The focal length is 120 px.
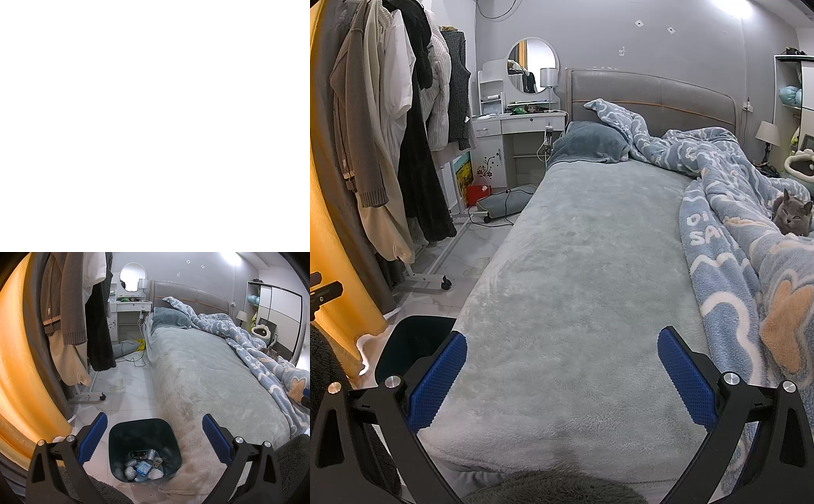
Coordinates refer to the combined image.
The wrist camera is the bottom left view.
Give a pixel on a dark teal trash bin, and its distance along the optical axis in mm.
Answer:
(116, 438), 392 mm

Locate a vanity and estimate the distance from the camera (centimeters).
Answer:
[133,308], 141.9 centimeters

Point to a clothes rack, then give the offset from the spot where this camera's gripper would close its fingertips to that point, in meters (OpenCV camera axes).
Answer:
(87, 394), offset (-0.501, 0.067, 0.659)

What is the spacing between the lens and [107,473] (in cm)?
43.4

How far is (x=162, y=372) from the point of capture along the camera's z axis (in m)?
0.608

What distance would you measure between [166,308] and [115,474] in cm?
152.9

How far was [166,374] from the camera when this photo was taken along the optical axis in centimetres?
55.2

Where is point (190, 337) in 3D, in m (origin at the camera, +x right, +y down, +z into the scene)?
(0.258, -0.305, 0.781)

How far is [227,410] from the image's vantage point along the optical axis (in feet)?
0.859

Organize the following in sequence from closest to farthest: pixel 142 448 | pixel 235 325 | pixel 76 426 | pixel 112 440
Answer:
pixel 112 440
pixel 142 448
pixel 76 426
pixel 235 325

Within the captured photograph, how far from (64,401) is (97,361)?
1.084 feet

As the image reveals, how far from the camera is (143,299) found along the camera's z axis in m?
1.546

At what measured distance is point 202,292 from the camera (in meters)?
1.503

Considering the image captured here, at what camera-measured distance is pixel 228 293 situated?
5.099 feet

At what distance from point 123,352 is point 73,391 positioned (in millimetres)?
827

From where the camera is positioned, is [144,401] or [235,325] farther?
[235,325]

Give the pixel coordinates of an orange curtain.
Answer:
(17, 368)

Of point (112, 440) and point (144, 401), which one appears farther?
point (144, 401)

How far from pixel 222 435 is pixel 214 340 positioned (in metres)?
0.968

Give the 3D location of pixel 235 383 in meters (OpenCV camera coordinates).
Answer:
(0.298, 0.010, 0.364)

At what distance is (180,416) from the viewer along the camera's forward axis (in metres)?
0.355

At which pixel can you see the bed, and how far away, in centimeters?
[203,378], 38.3 centimeters
